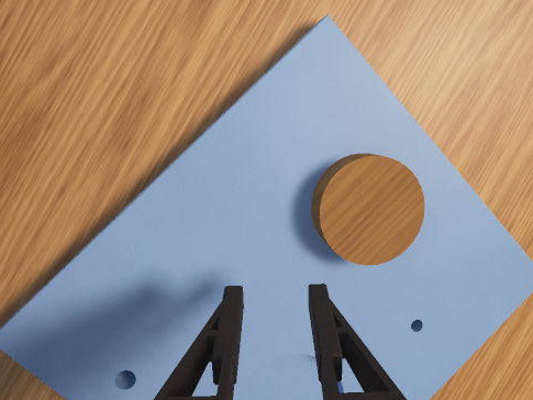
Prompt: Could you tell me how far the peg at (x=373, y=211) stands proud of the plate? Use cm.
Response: 1.2

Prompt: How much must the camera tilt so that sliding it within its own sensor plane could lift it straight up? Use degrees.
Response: 75

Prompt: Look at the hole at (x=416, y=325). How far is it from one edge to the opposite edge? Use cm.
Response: 0.6

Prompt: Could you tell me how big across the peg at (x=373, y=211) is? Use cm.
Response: 4.6

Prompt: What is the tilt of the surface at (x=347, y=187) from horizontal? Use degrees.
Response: 0

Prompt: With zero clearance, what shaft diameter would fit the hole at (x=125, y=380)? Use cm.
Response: 0.8

